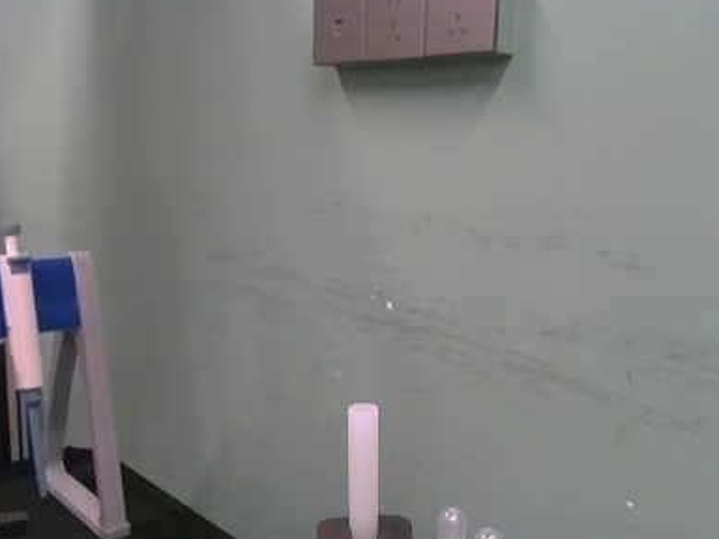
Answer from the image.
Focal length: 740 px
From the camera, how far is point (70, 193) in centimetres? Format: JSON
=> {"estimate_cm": 148.1}
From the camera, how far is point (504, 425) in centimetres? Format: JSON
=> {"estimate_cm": 81.4}
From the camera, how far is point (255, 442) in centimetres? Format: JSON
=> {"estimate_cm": 113.0}
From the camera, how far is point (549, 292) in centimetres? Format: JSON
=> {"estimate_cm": 76.1}
